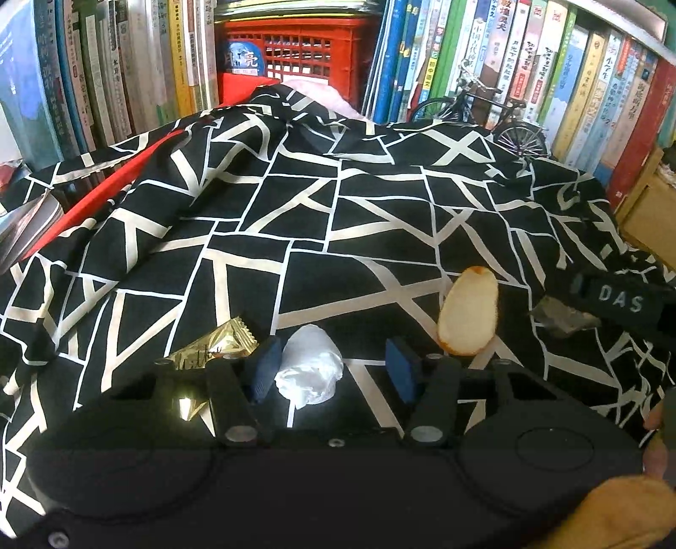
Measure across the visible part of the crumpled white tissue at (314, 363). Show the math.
Real size ≈ 3.9 cm
Edges: (278, 392), (336, 346)
Apparent size = sqrt((336 - 278)^2 + (392 - 346)^2) = 74 px
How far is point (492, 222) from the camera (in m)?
0.260
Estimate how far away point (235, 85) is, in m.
0.387
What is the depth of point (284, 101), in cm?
30.6
